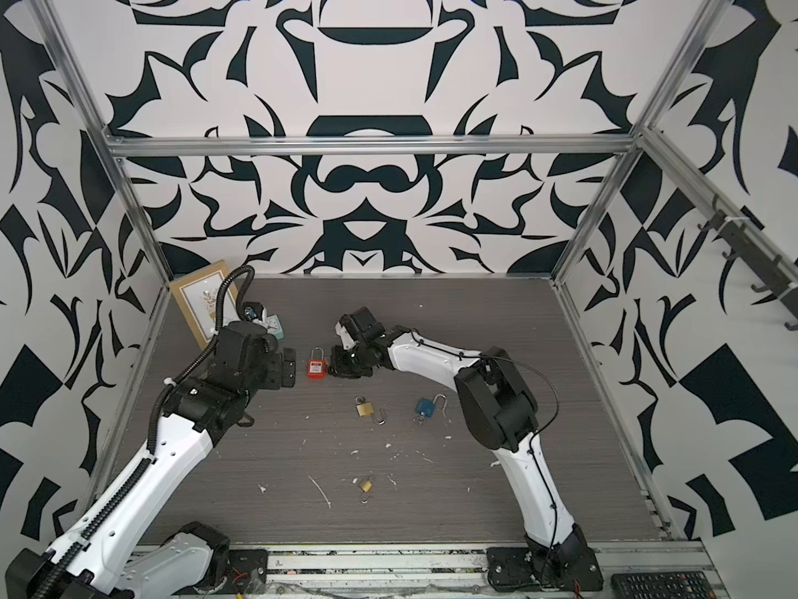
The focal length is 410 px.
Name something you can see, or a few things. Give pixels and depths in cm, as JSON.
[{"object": "brass padlock", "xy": [364, 410], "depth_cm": 96.2}, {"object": "black remote control", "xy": [687, 585], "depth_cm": 73.3}, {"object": "blue padlock", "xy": [426, 407], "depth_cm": 96.4}]
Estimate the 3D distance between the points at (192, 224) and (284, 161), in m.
0.332
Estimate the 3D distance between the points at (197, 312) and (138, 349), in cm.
24.2
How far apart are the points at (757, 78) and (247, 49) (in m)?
0.896
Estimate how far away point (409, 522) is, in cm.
81.6
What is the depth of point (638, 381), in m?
0.966
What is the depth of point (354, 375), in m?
0.932
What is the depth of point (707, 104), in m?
0.791
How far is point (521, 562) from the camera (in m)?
0.762
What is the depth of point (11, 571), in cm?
38.7
